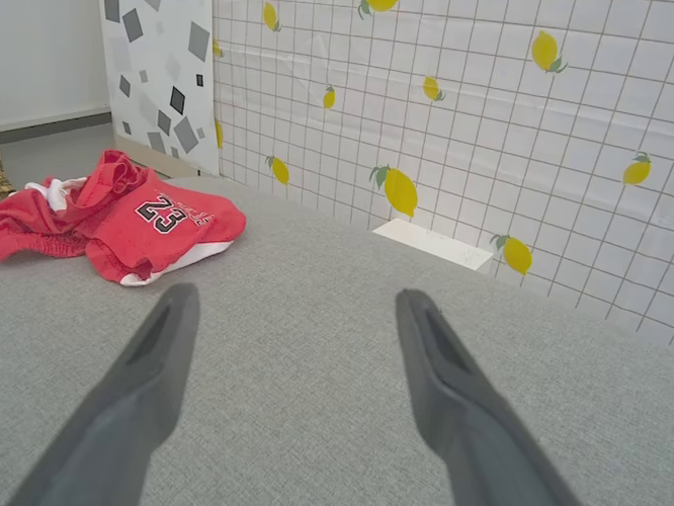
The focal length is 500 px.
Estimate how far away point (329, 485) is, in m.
0.252
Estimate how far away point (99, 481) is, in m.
0.070
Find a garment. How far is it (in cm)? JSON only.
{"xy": [107, 216], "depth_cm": 43.5}
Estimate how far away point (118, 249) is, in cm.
41.3
